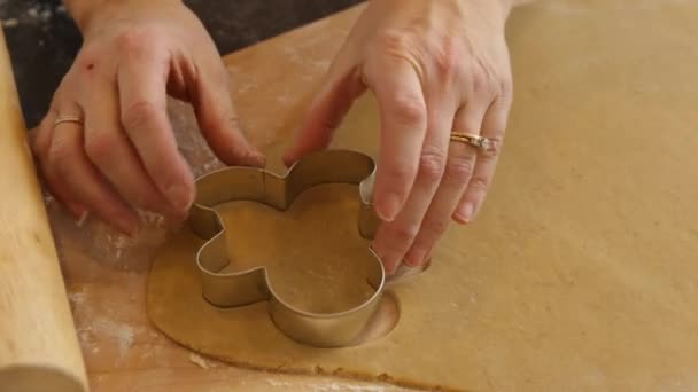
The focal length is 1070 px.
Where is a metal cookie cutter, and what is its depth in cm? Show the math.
Position in the image: (281, 201)
Edge pixels: (238, 166), (346, 345)
Size in pixels = sqrt((346 - 238)^2 + (345 - 166)^2) = 209 px
True size: about 9.4 cm
Distance = focal length * true size / size in pixels = 1070 * 9.4 / 209 = 48.1 cm
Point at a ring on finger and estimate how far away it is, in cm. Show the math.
Position in the image: (474, 141)
Edge pixels: (451, 134), (494, 147)
Size in pixels = sqrt((494 - 451)^2 + (147 - 134)^2) = 45 px
True size: about 2.0 cm
Distance = focal length * true size / size in pixels = 1070 * 2.0 / 45 = 47.6 cm
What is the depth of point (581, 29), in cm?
62.8
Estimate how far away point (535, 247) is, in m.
0.501
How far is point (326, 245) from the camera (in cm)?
49.4
